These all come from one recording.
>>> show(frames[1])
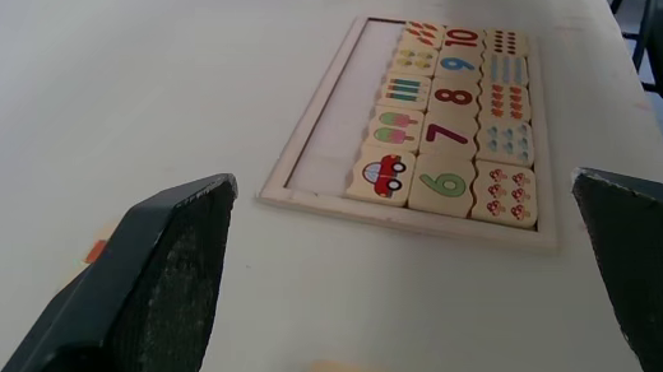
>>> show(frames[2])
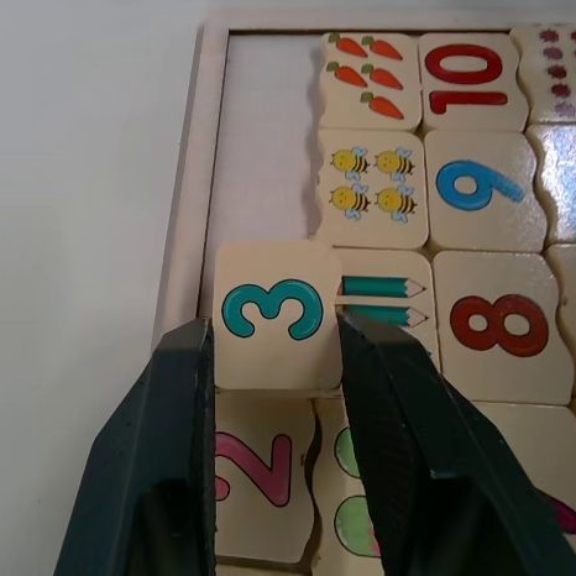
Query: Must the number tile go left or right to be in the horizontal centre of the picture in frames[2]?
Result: Left.
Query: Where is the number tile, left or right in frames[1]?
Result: Right.
